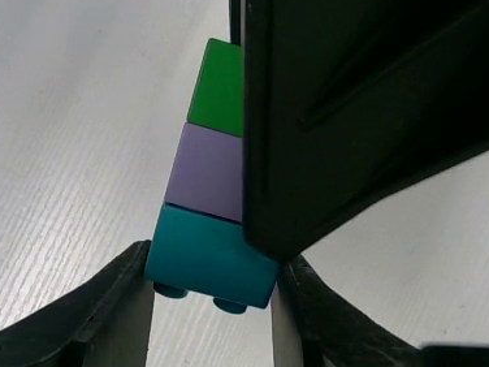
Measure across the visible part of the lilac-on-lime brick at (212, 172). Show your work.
Actual size ≈ 1.9 cm
Opposite edges: (201, 212), (223, 133)
Size in the image = √((223 - 201)² + (212 - 133)²) = 82 px
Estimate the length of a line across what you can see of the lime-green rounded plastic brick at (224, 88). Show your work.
Actual size ≈ 1.9 cm
Opposite edges: (213, 129), (236, 45)
Size in the image = √((236 - 213)² + (129 - 45)²) = 87 px
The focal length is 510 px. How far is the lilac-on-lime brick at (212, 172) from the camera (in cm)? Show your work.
Distance = focal length × actual size / size in the image = 510 × 1.9 / 82 = 11.8 cm
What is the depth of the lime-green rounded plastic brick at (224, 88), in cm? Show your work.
Distance = focal length × actual size / size in the image = 510 × 1.9 / 87 = 11.1 cm
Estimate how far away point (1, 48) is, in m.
0.261
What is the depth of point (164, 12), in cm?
26.6
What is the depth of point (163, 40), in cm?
26.6
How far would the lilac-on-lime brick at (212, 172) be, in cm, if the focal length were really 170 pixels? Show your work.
Distance = focal length × actual size / size in the image = 170 × 1.9 / 82 = 3.9 cm
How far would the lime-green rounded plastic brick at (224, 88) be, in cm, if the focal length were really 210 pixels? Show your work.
Distance = focal length × actual size / size in the image = 210 × 1.9 / 87 = 4.6 cm
